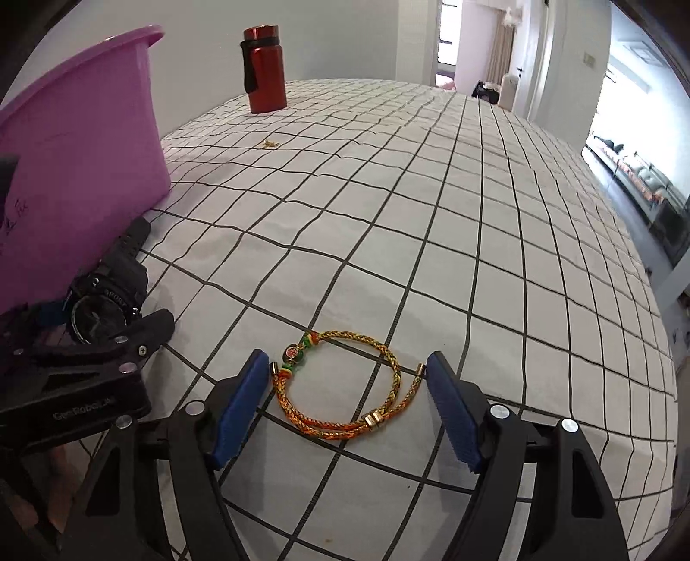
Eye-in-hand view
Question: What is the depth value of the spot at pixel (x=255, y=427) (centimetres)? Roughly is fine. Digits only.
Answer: 10

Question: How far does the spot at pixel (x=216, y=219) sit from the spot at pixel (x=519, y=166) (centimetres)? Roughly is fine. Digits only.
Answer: 37

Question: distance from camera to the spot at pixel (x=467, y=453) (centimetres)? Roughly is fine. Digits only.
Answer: 7

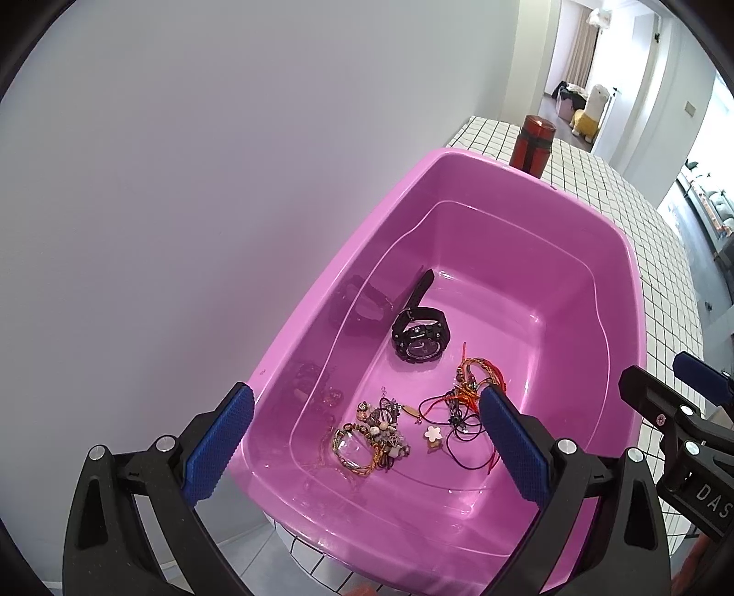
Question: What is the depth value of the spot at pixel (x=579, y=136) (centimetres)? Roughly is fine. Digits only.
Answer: 241

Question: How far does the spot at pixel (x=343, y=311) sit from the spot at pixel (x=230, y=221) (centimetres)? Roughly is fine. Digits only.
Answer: 11

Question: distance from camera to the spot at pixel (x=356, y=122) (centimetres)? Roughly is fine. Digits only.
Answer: 26

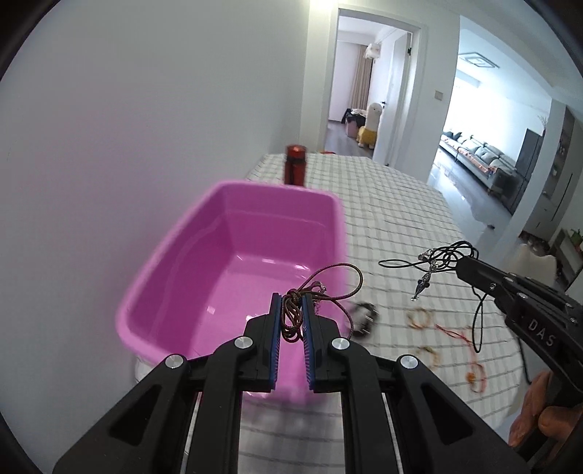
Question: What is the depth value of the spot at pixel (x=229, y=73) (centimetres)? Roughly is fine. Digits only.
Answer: 47

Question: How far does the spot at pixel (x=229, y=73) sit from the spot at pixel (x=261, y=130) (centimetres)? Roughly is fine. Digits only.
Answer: 41

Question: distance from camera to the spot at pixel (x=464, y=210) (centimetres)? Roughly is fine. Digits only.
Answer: 267

